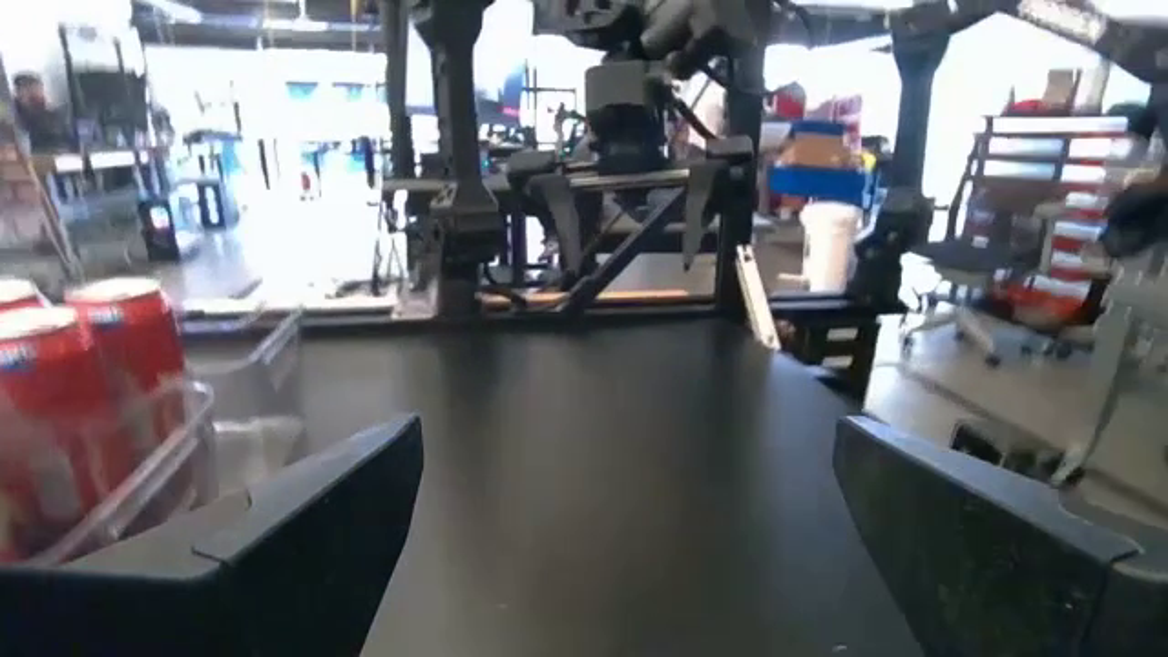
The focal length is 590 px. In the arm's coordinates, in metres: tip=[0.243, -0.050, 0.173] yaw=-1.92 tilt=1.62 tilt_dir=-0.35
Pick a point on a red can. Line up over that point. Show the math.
Red can: at (123, 303)
Where the gripper would land: below the picture
Offset right in the picture ≈ -0.290 m
Offset up in the picture ≈ 0.238 m
Picture right, in the arm's axes = (cos(yaw), sin(yaw)) = (cos(-1.92), sin(-1.92)) = (-0.342, -0.940)
Picture up, in the arm's axes = (-sin(yaw), cos(yaw)) = (0.940, -0.342)
Move = offset right × picture right + offset up × picture up = -0.290 × (-0.342, -0.940) + 0.238 × (0.940, -0.342) = (0.323, 0.191) m
New position = tip + move = (0.243, -0.050) + (0.323, 0.191) = (0.566, 0.141) m
Length of the move = √(0.323² + 0.191²) = 0.375 m
Lined up before the move (within 0.02 m)? 0.375 ≥ 0.02, so no
